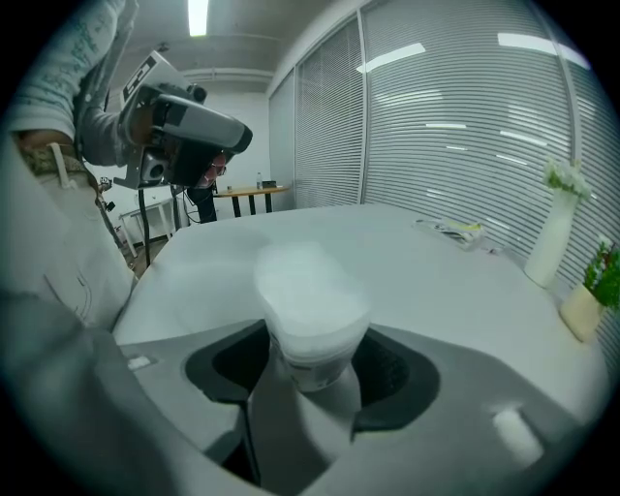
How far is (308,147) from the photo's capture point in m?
1.395

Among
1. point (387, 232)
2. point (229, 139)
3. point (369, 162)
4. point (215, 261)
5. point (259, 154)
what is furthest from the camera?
point (259, 154)

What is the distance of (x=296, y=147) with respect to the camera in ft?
5.193

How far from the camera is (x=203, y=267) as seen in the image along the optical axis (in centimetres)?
20.6

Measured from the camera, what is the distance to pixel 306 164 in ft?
4.944

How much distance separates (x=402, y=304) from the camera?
0.148m

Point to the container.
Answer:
(310,296)

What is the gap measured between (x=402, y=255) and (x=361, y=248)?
8.0 centimetres

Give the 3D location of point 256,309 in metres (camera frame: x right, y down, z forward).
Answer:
(-0.060, 0.064, 0.144)

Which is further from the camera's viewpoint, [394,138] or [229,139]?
[394,138]

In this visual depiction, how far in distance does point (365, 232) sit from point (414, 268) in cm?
16.1

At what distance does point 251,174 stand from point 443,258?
2.977 metres

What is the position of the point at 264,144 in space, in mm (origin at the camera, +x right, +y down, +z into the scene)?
(-881, -1953, 2320)

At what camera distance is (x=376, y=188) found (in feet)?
2.944

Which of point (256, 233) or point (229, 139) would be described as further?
point (256, 233)

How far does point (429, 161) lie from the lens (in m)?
0.557

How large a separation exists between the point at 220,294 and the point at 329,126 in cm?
147.1

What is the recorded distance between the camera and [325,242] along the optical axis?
29.4cm
